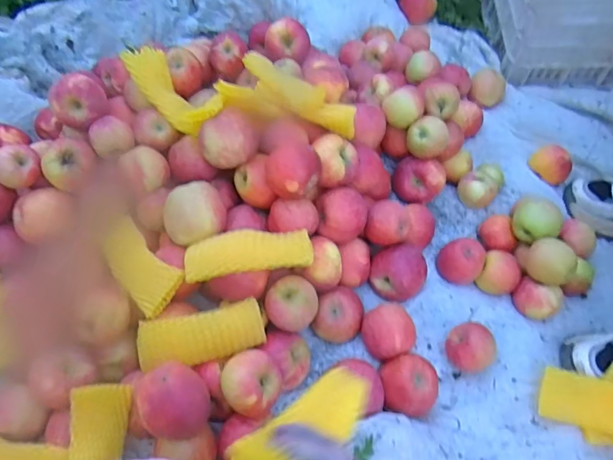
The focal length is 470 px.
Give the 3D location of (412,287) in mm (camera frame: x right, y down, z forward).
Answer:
(146, 80, 648)

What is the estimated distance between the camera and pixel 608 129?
0.860 metres

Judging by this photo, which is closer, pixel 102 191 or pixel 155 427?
pixel 155 427

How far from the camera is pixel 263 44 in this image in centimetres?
79.9

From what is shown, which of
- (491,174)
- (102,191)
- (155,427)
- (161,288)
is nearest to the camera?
(155,427)

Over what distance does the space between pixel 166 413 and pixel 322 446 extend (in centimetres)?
23.7

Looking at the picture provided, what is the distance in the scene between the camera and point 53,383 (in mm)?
529

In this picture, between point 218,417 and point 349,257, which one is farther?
point 349,257

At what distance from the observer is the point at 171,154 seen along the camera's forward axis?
2.109ft

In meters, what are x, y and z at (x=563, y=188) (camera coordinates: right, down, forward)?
(0.445, -0.072, 0.814)

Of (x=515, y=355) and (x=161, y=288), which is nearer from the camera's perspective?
(x=161, y=288)

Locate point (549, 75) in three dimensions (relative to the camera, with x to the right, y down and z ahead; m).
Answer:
(0.467, -0.297, 0.905)

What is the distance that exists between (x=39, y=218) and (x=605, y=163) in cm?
91.2

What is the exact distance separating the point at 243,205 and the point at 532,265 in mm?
416

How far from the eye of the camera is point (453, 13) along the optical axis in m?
0.962

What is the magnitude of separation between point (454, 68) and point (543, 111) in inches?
7.53

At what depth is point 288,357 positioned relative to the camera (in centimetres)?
58.3

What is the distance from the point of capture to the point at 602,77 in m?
0.909

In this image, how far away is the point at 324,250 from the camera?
605mm

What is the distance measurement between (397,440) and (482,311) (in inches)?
9.68

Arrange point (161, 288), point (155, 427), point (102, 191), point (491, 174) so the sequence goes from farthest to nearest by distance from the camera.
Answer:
point (491, 174) > point (102, 191) > point (161, 288) > point (155, 427)

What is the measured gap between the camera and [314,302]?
591 millimetres

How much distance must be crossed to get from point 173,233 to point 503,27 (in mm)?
751
